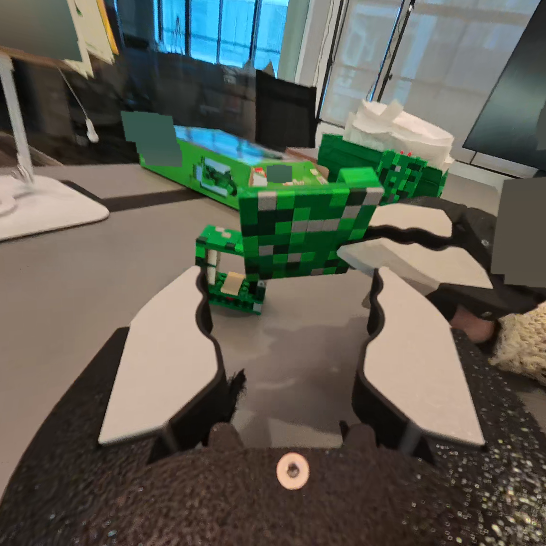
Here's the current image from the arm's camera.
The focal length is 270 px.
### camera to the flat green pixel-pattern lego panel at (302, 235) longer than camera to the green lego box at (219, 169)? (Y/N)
N

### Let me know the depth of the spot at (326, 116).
411.4 centimetres

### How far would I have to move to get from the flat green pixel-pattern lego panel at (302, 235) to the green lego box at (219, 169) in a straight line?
36.8 centimetres

